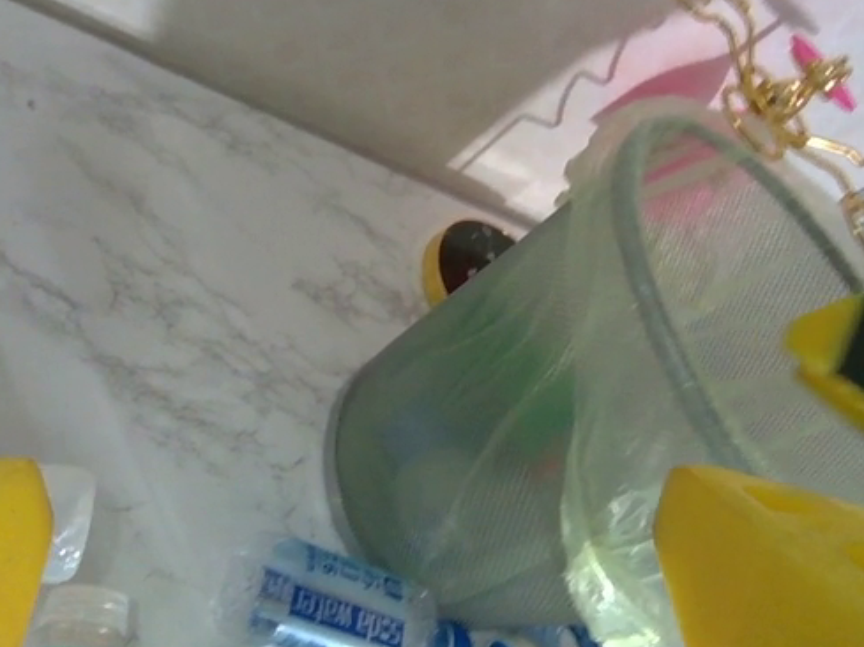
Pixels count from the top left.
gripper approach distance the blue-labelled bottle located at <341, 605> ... 7 in.
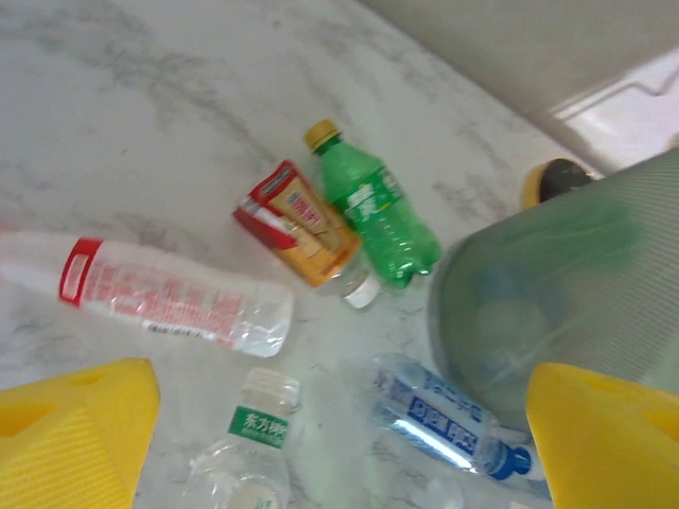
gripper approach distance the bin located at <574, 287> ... 7 in.
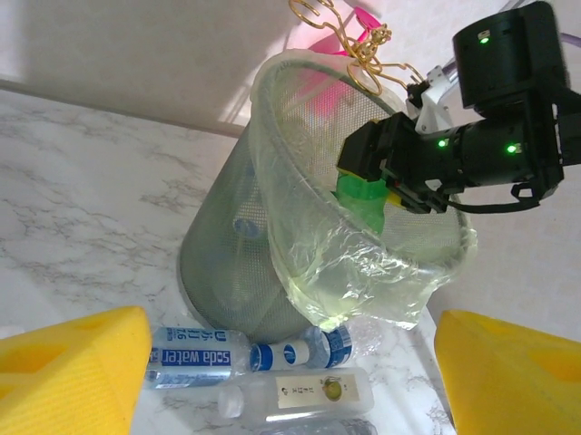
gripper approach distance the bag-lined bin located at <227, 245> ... 9 in.
